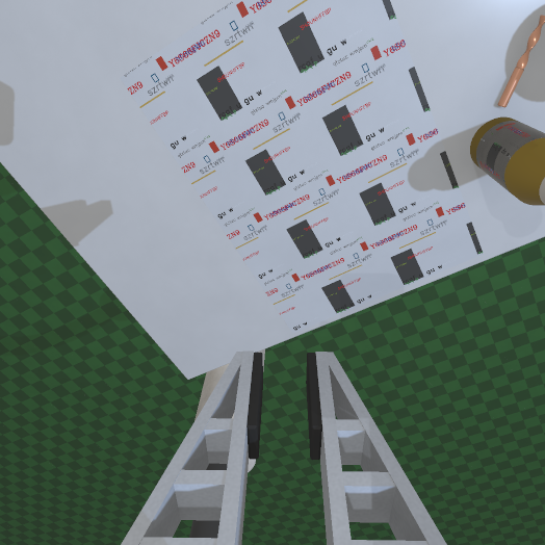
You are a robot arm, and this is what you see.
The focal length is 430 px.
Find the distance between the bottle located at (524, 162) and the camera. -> 28.6 centimetres
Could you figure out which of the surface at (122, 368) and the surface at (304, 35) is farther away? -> the surface at (122, 368)
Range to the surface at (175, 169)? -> 38.7 centimetres
